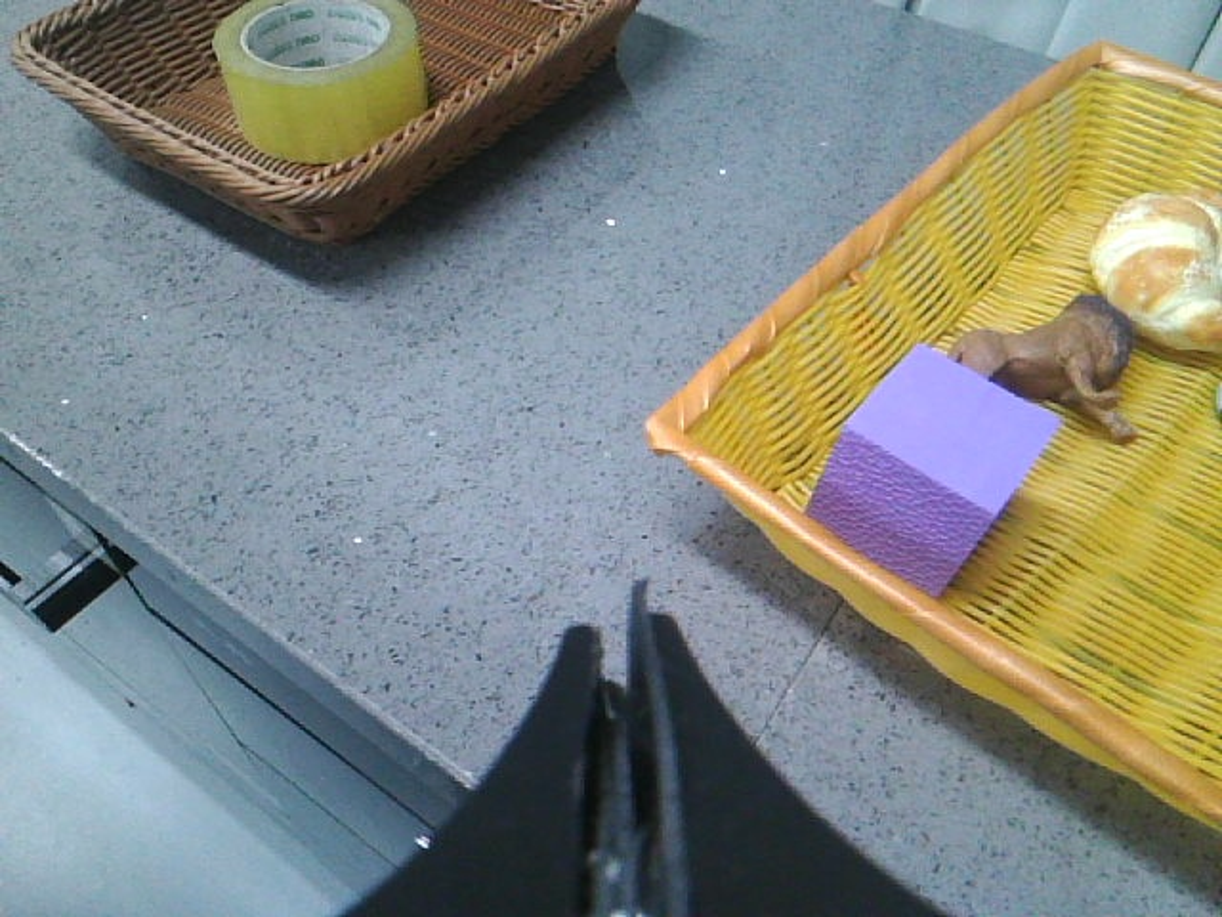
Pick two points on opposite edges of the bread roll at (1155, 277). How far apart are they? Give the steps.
Actual size ≈ 7.3 cm
Edge pixels: (1155, 193), (1155, 342)
Size in pixels = 342 − 193 = 149 px
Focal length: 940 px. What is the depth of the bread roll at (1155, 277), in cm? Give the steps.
Depth = focal length × actual size / size in pixels = 940 × 7.3 / 149 = 46.1 cm
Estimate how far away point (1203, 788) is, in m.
0.259
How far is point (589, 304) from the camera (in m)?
0.486
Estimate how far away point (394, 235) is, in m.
0.516
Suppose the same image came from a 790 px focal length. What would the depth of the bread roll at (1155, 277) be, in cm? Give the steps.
Depth = focal length × actual size / size in pixels = 790 × 7.3 / 149 = 38.7 cm
